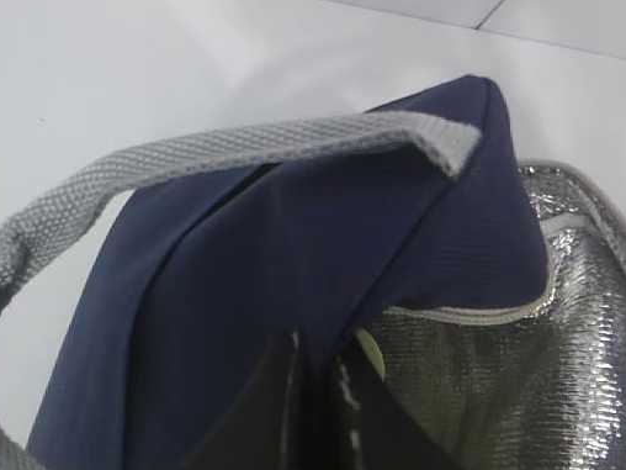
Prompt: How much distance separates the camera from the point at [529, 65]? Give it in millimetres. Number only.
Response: 528

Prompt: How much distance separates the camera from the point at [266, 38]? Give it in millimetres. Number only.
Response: 448

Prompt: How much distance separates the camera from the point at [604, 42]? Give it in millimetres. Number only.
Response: 545

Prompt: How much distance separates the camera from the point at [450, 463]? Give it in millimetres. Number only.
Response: 76

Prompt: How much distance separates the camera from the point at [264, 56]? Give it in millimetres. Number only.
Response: 442

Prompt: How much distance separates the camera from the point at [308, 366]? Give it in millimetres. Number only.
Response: 105

